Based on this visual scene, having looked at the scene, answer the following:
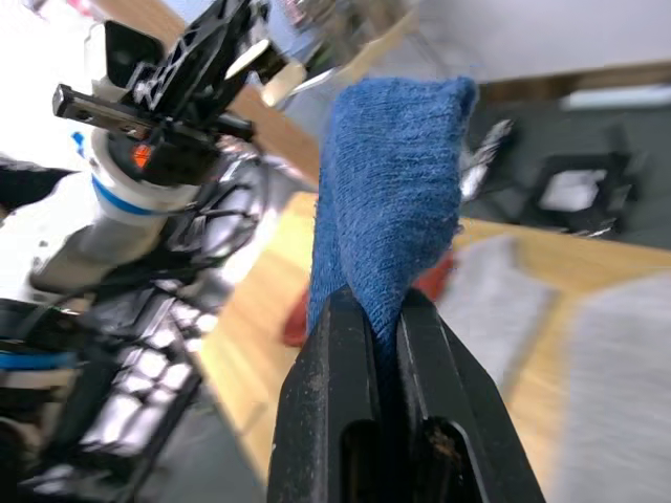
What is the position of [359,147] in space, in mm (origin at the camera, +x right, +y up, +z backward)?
(6, 26, -105)

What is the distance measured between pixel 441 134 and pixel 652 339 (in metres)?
0.20

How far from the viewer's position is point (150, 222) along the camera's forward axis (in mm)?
261

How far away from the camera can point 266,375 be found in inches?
18.21

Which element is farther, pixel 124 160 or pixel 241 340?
pixel 241 340

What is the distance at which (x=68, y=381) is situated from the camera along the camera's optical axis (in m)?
0.28

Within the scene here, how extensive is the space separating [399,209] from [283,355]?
39.7 cm

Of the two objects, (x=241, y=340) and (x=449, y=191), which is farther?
(x=241, y=340)

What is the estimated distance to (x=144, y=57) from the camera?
25.6 cm

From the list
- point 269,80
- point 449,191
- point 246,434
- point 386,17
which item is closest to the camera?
point 449,191

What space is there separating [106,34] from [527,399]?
1.106 feet

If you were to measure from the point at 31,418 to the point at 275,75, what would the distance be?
0.914 ft

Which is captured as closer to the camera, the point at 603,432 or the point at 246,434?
the point at 603,432

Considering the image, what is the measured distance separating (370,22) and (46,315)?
41.43 inches

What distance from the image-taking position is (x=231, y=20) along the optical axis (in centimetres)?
19.3

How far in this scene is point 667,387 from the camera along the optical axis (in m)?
0.20

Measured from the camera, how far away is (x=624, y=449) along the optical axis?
20.2 cm

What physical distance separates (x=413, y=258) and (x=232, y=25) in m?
0.17

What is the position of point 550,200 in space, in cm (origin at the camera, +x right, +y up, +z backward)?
(53.0, 11.7, -100.2)

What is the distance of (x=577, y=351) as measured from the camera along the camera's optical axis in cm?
24.1

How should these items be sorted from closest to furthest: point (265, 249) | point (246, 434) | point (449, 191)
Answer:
point (449, 191) → point (246, 434) → point (265, 249)

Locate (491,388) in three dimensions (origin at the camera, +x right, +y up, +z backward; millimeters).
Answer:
(25, -22, -65)

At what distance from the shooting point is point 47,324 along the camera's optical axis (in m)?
0.26
